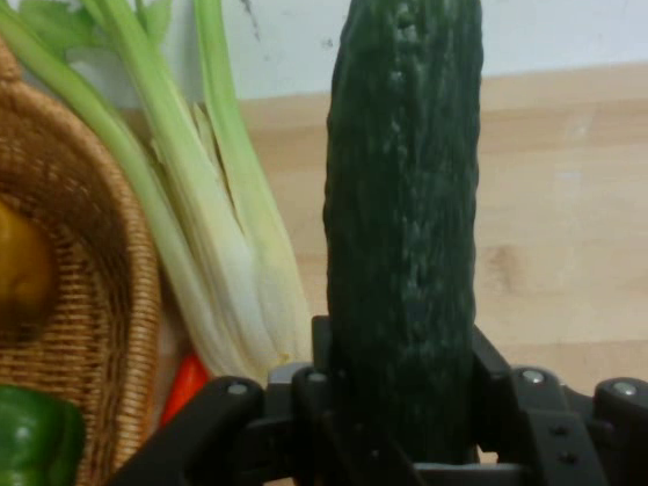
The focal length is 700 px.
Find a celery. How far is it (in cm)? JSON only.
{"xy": [201, 217], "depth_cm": 33.6}
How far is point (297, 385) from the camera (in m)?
0.135
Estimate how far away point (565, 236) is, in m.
0.349
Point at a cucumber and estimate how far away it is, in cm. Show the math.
Location: (403, 194)
Opposite edges: (324, 226), (473, 229)
Apparent size = sqrt((473 - 324)^2 + (229 - 226)^2) = 149 px
Real size ≈ 2.9 cm
Depth = focal length * real size / apparent size = 700 * 2.9 / 149 = 13.6 cm
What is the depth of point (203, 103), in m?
0.393
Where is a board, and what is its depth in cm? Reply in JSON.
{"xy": [555, 217], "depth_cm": 35.2}
